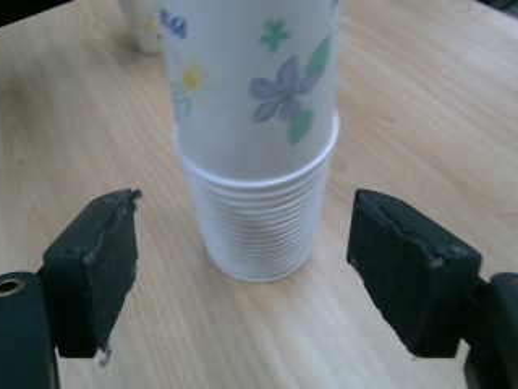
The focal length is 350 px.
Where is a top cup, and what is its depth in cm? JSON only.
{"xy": [250, 47], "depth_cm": 9.9}
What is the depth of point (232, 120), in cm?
11.6
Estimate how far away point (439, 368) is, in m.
0.180
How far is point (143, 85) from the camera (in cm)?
34.7
